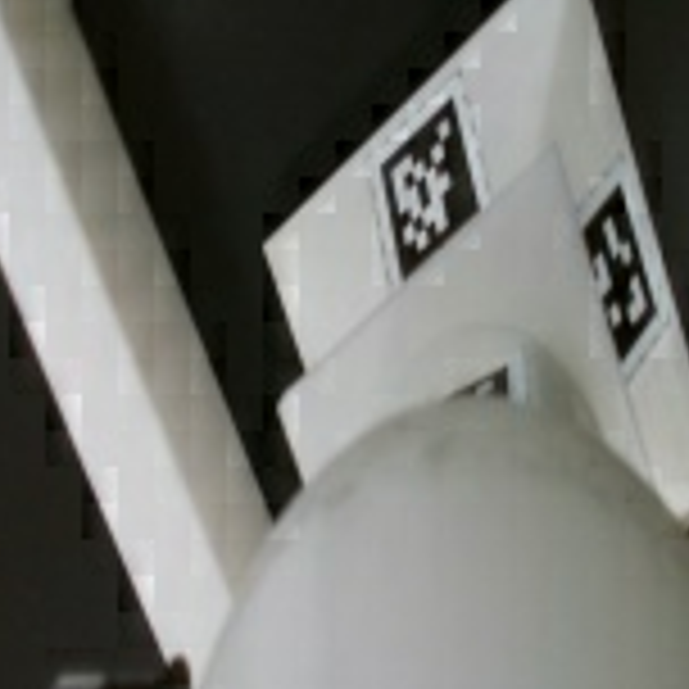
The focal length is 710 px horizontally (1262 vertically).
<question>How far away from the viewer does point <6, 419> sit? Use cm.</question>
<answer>22.0 centimeters</answer>
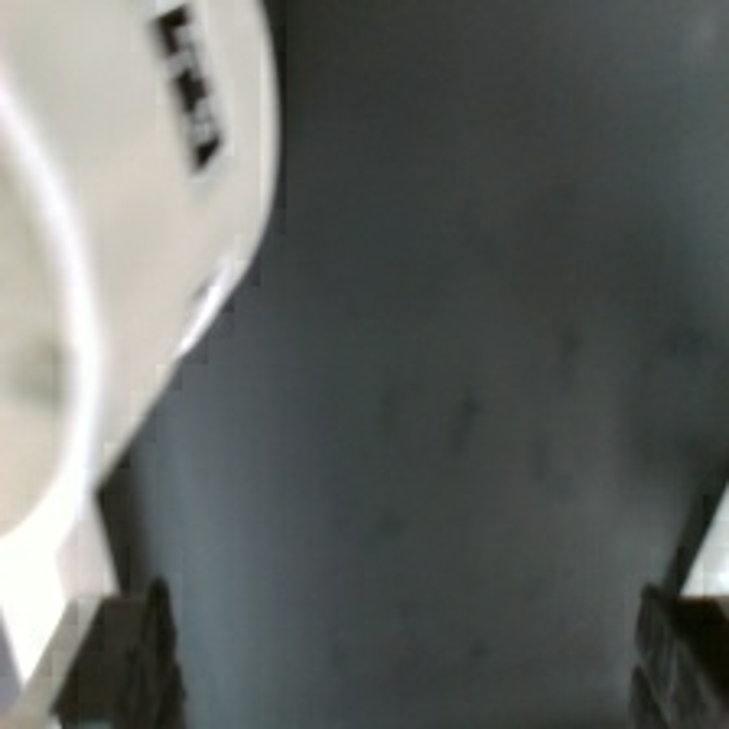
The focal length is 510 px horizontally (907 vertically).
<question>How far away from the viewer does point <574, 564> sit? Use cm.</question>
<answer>21.4 centimeters</answer>
